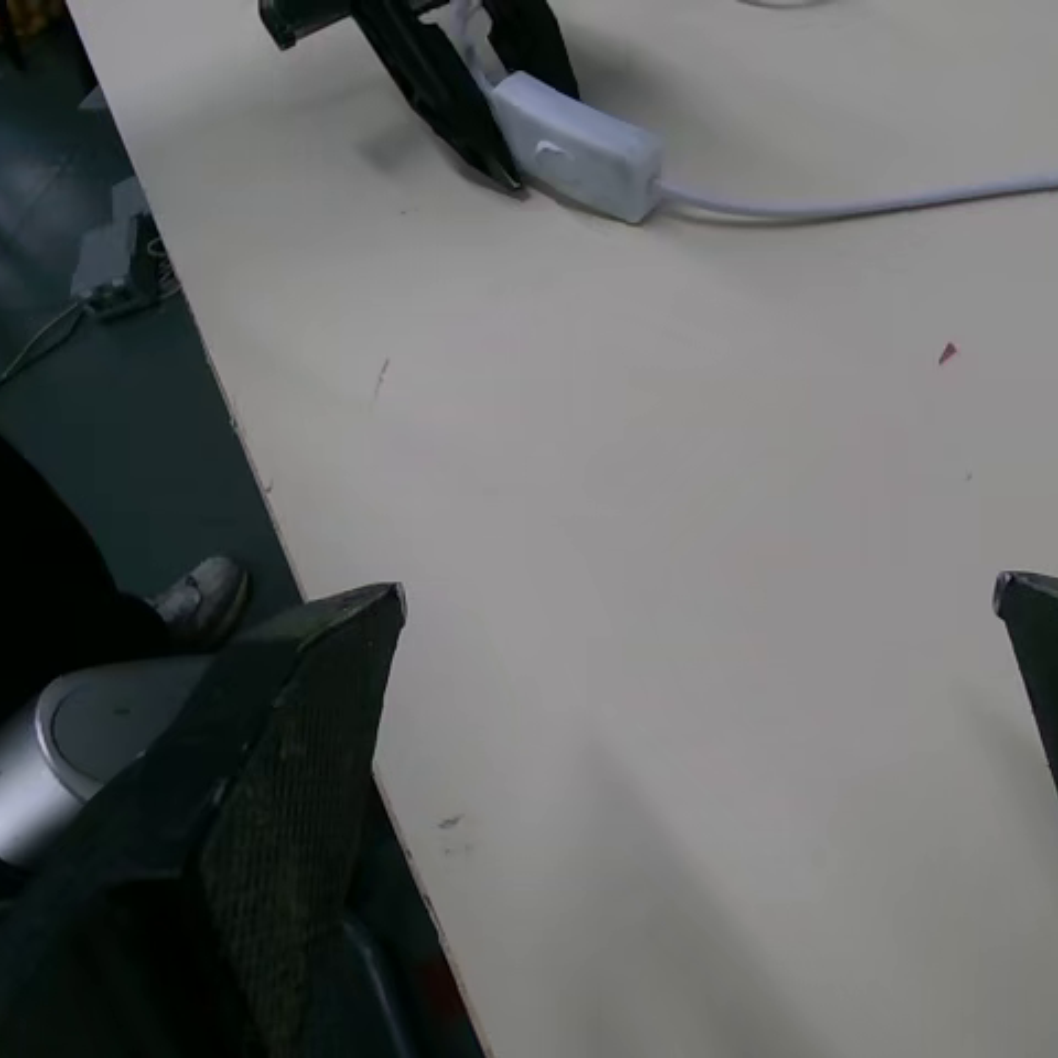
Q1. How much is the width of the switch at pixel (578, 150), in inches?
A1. In reality, the switch at pixel (578, 150) is 1.1 in wide.

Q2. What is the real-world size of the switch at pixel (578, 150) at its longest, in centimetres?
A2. Along its longest axis, the switch at pixel (578, 150) measures 5.9 cm.

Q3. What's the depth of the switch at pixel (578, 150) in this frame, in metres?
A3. The z-distance from the camera to the switch at pixel (578, 150) is 0.252 m.

